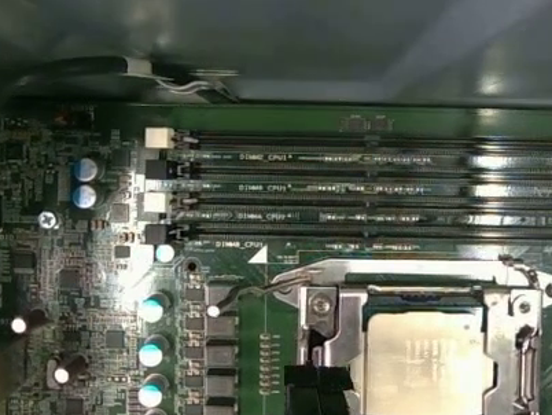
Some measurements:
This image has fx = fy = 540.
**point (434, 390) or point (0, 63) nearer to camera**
Point (0, 63)

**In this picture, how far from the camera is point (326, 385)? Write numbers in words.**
One hundred forty-five millimetres

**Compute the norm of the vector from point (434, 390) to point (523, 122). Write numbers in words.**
Ninety-eight millimetres

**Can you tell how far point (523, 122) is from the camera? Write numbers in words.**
One hundred eighty-seven millimetres

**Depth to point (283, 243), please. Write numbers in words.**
One hundred ninety-two millimetres

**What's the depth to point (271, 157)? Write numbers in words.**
One hundred eighty-nine millimetres

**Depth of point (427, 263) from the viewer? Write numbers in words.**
One hundred ninety-one millimetres

